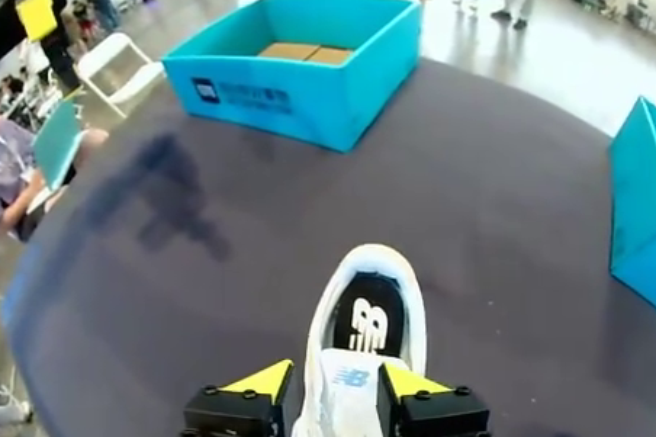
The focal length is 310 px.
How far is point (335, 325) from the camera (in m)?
0.245
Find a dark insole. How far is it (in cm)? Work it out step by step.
Pixel: (370, 308)
Opposite edges: (335, 308), (404, 318)
Size in the image = √((404 - 335)² + (318 - 308)²) = 70 px
Physical size ≈ 5.6 cm
Depth = focal length · physical size / size in the image = 310 · 5.6 / 70 = 24.8 cm
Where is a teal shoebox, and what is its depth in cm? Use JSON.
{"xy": [315, 103], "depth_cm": 35.3}
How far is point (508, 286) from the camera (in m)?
0.306
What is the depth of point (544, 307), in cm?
28.9
